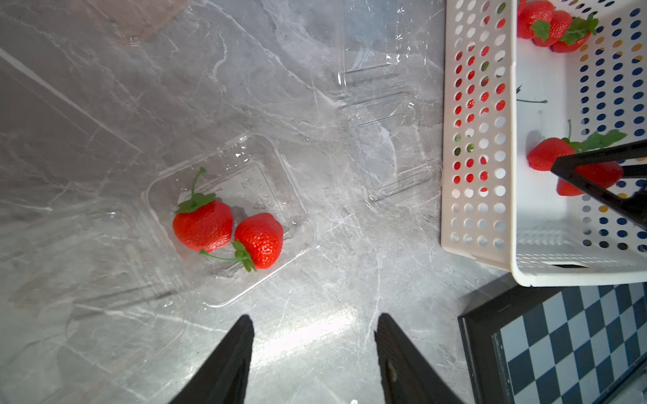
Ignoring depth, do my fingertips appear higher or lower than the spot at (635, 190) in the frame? Lower.
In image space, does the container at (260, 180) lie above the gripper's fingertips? Yes.
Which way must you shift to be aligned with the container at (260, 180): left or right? Left.
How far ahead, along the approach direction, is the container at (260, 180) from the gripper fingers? 0.131 m.
